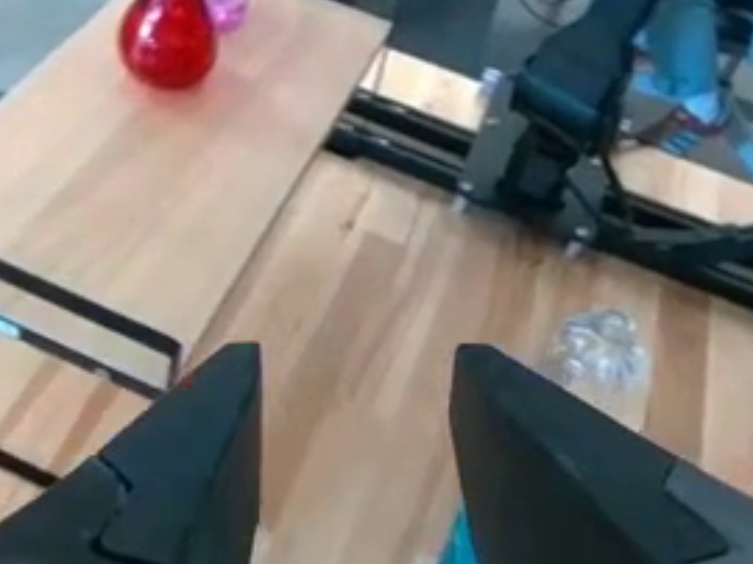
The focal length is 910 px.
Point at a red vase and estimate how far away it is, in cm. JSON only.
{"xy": [165, 26], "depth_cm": 59.8}
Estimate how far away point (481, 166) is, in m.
0.82
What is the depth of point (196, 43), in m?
0.61
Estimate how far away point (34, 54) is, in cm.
227.0
